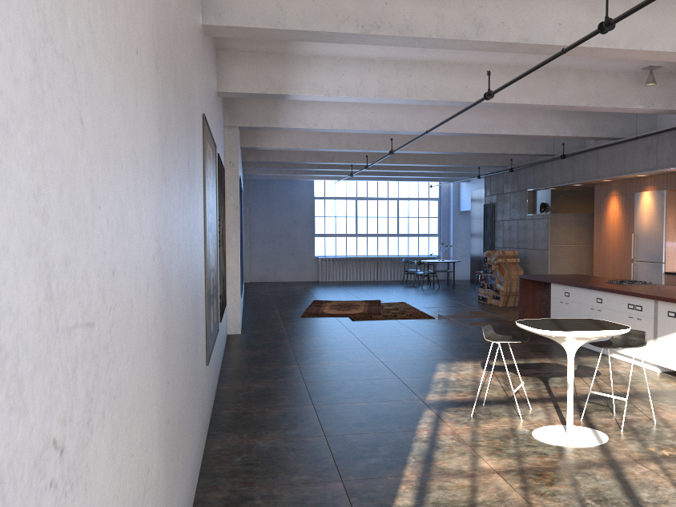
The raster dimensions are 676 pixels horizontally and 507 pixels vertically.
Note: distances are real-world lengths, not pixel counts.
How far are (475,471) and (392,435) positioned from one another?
3.56 ft

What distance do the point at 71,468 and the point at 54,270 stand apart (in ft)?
1.38

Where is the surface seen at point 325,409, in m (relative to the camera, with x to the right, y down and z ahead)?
(-0.12, 1.51, 6.85)

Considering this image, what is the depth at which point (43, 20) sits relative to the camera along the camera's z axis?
134cm

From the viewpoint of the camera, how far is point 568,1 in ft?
21.6

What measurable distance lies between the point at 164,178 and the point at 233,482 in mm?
2530

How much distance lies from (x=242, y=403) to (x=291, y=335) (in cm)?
467

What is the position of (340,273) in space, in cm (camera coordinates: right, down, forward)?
(11, 71, 2522)

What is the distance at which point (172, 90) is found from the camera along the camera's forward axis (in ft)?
11.9

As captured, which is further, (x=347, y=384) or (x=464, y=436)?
(x=347, y=384)

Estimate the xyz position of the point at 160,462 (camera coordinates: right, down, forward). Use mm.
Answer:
(-717, 849, 2925)

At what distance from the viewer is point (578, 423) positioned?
6166mm

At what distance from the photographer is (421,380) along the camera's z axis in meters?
8.15

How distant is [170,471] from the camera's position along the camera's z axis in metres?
3.27

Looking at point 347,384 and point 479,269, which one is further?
point 479,269

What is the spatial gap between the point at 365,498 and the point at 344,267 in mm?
20758

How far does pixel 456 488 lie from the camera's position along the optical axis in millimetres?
4652

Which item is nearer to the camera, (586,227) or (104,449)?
(104,449)

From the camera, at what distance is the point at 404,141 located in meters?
15.2

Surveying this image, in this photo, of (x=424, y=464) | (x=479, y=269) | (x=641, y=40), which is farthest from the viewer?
(x=479, y=269)

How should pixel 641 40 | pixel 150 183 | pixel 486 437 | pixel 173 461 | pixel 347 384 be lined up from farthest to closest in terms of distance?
pixel 347 384
pixel 641 40
pixel 486 437
pixel 173 461
pixel 150 183

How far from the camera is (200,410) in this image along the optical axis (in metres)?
5.32

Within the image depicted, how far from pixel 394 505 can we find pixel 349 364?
486cm
